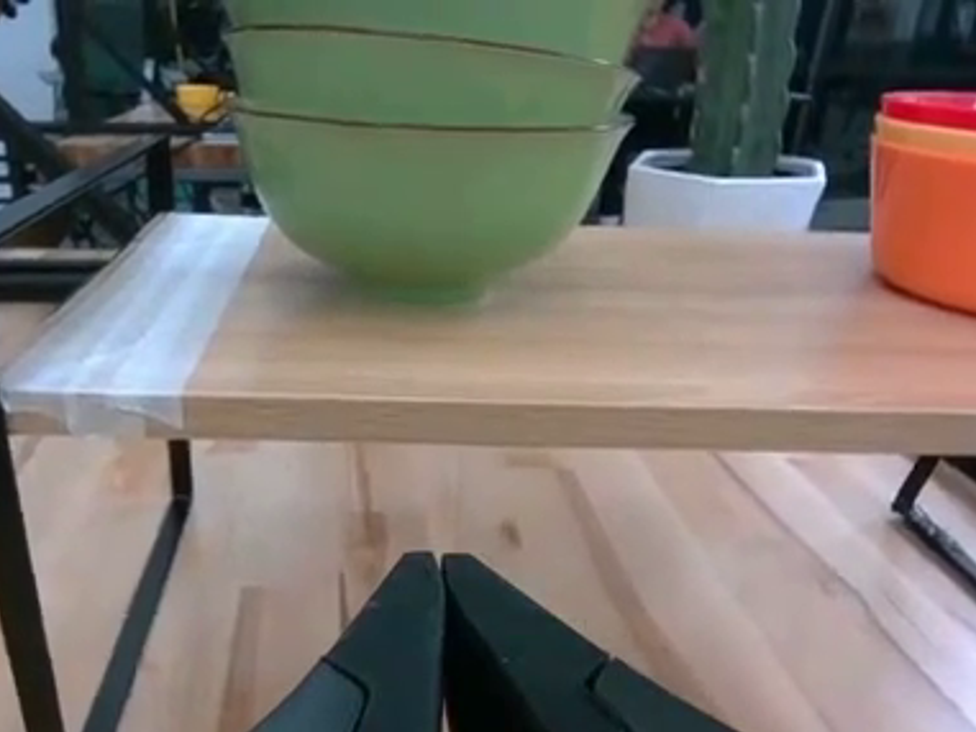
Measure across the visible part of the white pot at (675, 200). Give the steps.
Real size: about 12.7 cm
Edge pixels: (626, 185), (817, 197)
Size in the image = sqrt((817 - 626)^2 + (197 - 185)^2) = 191 px
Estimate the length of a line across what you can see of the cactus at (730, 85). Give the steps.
Real size: about 5.8 cm
Edge pixels: (699, 82), (786, 91)
Size in the image = sqrt((786 - 699)^2 + (91 - 82)^2) = 87 px
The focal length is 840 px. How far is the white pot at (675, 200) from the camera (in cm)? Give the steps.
Depth = focal length * real size / size in the image = 840 * 12.7 / 191 = 55.9 cm
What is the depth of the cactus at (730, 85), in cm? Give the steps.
Depth = focal length * real size / size in the image = 840 * 5.8 / 87 = 56.0 cm
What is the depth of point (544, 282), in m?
0.278
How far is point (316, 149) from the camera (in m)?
0.209
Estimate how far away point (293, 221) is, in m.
0.234
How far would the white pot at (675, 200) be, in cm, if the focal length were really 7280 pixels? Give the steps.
Depth = focal length * real size / size in the image = 7280 * 12.7 / 191 = 484.1 cm
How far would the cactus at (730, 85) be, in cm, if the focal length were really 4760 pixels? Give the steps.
Depth = focal length * real size / size in the image = 4760 * 5.8 / 87 = 317.3 cm
